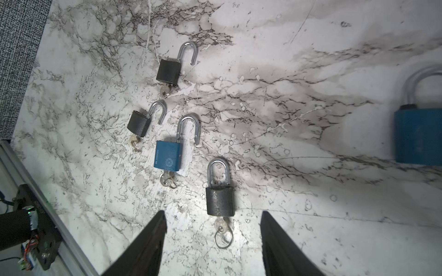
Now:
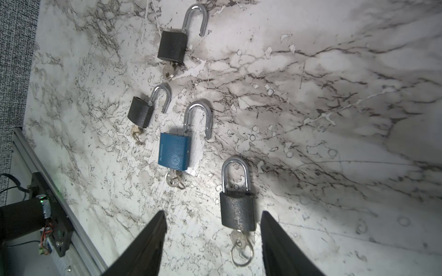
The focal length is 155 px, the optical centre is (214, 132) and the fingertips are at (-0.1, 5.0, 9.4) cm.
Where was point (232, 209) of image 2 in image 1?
[215, 199]
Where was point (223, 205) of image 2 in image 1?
[208, 198]
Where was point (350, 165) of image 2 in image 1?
[299, 160]
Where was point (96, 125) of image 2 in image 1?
[94, 136]
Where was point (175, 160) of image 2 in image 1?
[169, 163]
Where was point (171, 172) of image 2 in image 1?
[165, 173]
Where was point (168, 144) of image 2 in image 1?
[164, 149]
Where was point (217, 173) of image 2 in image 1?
[204, 172]
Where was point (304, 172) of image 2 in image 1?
[269, 167]
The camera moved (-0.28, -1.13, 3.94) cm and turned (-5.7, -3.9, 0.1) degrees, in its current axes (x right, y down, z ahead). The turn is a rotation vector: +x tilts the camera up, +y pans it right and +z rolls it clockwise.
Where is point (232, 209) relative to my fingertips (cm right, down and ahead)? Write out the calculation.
Match in image 1: (215, 199)
Lens distortion: small
Without the rotation = (215, 199) rotated by (5.7, 3.9, -0.1) degrees = (225, 182)
Parallax in y = 182 - 209 = -27 px
Pixels from centre = 182 - 132 = 50 px
Depth = (focal length * move down - pixels from centre * move ahead) / parallax = (155 * (-1.13) - 50 * 3.94) / (-27) = (-175.15 - 197) / (-27) = -372.15 / (-27) = 13.8 cm
Right of the camera: about 1.6 cm
Down from the camera: about 6.4 cm
From the fingertips = (right, down, depth) - fingertips = (1.6, 6.4, 13.8) - (-0.1, 5.0, 9.4) = (1.7, 1.4, 4.4) cm
Would the fingertips close on that exact spot? no
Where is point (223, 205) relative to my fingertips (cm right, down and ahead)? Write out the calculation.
Match in image 1: (208, 198)
Lens distortion: small
Without the rotation = (208, 198) rotated by (5.7, 3.9, -0.1) degrees = (219, 180)
Parallax in y = 180 - 205 = -25 px
Pixels from centre = 180 - 132 = 48 px
Depth = (focal length * move down - pixels from centre * move ahead) / parallax = (155 * (-1.13) - 48 * 3.94) / (-25) = (-175.15 - 189.12) / (-25) = -364.27 / (-25) = 14.6 cm
Right of the camera: about 0.8 cm
Down from the camera: about 6.5 cm
From the fingertips = (right, down, depth) - fingertips = (0.8, 6.5, 14.6) - (-0.1, 5.0, 9.4) = (0.9, 1.5, 5.2) cm
Would the fingertips close on that exact spot? no
